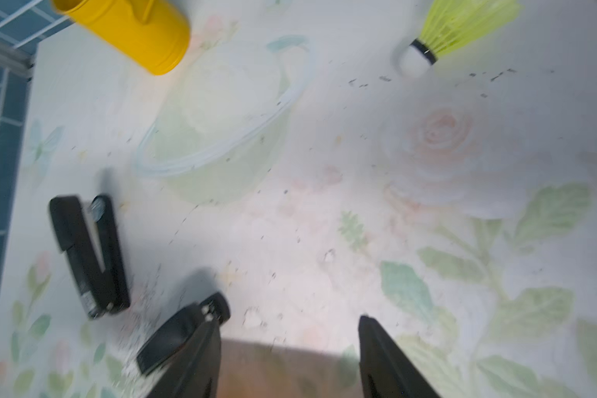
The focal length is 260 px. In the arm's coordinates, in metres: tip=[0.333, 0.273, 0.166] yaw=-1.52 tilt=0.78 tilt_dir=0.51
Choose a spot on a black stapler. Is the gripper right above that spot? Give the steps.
Black stapler: pixel (88, 254)
Where the gripper would land: (350, 277)
Offset right in the image ≈ -0.302 m
Offset up in the image ≈ 0.012 m
Image right, in the arm's axes = (cos(yaw), sin(yaw)) = (cos(-1.52), sin(-1.52)) = (0.051, -0.999)
Image up, in the arm's axes = (-sin(yaw), cos(yaw)) = (0.999, 0.051)
Move = offset right · image right + offset up · image up = -0.302 · (0.051, -0.999) + 0.012 · (0.999, 0.051) = (-0.003, 0.302) m
New position = tip + move = (0.333, 0.273) + (-0.003, 0.302) = (0.330, 0.575) m
Length of the move = √((-0.003)² + 0.302²) = 0.302 m
Lined up (within 0.02 m)? 0.302 ≥ 0.02, so no
